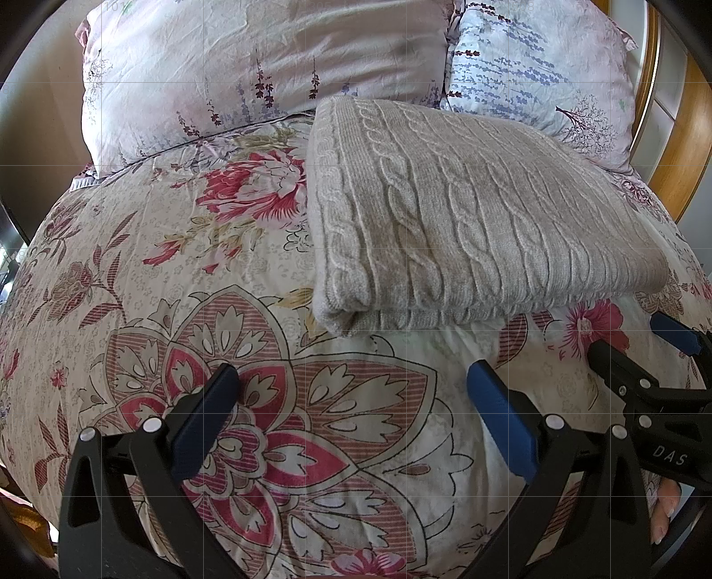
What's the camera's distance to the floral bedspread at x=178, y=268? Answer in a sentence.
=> Along the camera's viewing axis, the floral bedspread at x=178, y=268 is 15.1 cm out.
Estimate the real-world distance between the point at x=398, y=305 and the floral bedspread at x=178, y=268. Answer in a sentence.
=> Measured in 3D, the distance from the point at x=398, y=305 to the floral bedspread at x=178, y=268 is 14.1 cm.
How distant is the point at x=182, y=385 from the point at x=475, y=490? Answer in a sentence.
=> The direct distance between the point at x=475, y=490 and the point at x=182, y=385 works out to 13.9 cm.
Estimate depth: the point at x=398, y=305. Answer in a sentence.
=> Along the camera's viewing axis, the point at x=398, y=305 is 10.1 cm out.
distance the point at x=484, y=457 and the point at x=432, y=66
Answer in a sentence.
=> The point at x=432, y=66 lies at a distance from the point at x=484, y=457 of about 38.7 cm.
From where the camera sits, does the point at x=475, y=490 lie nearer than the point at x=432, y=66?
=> yep
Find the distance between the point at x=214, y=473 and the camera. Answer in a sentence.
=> The depth at the point at x=214, y=473 is 8.6 cm.
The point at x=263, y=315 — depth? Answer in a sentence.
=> The image puts the point at x=263, y=315 at a depth of 13.1 cm.
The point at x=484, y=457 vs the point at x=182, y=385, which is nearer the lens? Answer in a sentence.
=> Comparing the point at x=484, y=457 with the point at x=182, y=385, the nearer to the camera is the point at x=484, y=457.
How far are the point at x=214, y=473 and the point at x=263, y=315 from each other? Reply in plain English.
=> Straight-line distance, the point at x=214, y=473 to the point at x=263, y=315: 8.0 cm.
